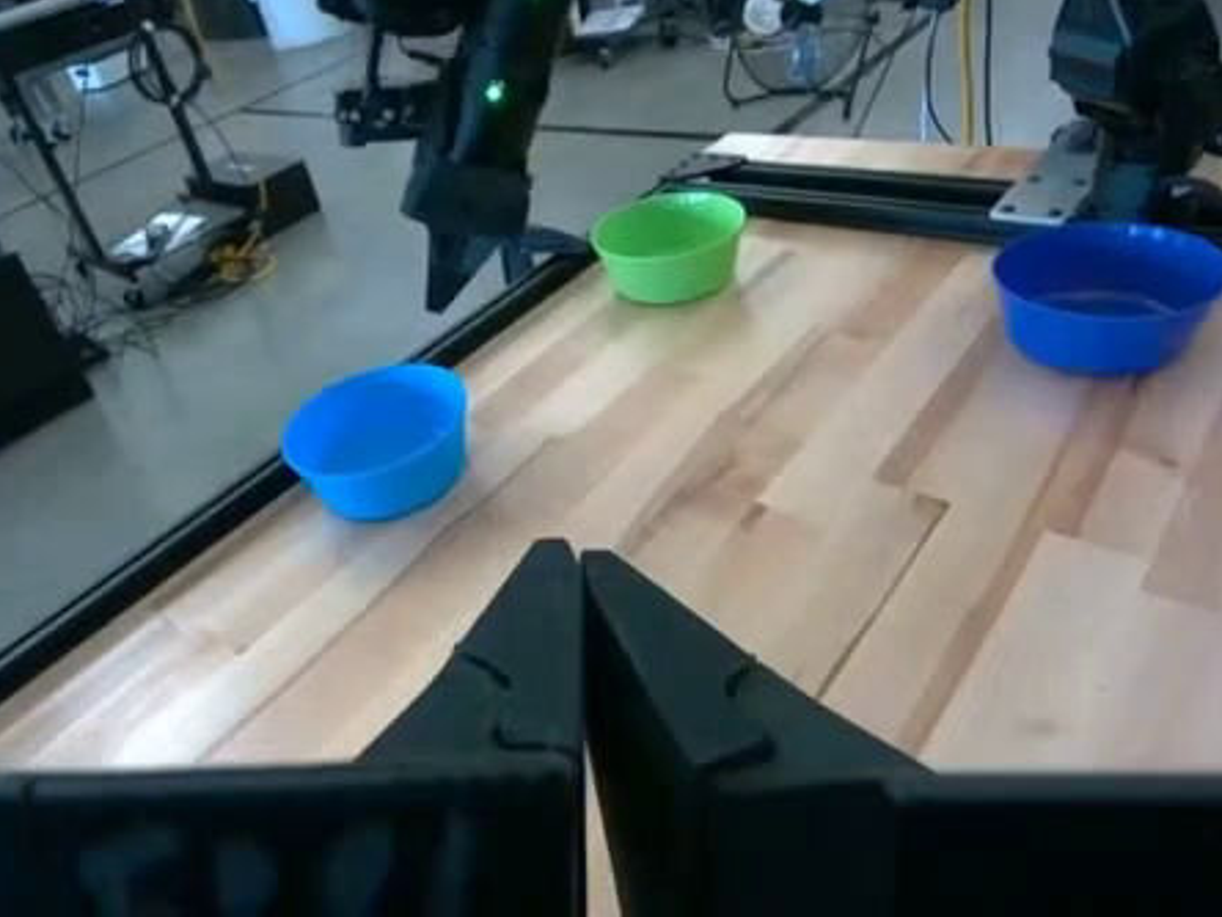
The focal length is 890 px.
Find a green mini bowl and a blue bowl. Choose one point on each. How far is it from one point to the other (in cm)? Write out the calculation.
Green mini bowl: pixel (683, 260), depth ≈ 65.2 cm
Blue bowl: pixel (1113, 287), depth ≈ 55.4 cm
Gap across the image ≈ 25.3 cm
Depth gap = 65.2 − 55.4 = 9.8 cm
Straight-line distance = √(gap across the image² + depth gap²) = √(25.3² + 9.8²) = 27.1 cm
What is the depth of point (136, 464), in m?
2.345
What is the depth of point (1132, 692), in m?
0.349
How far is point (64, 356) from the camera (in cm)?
264.2
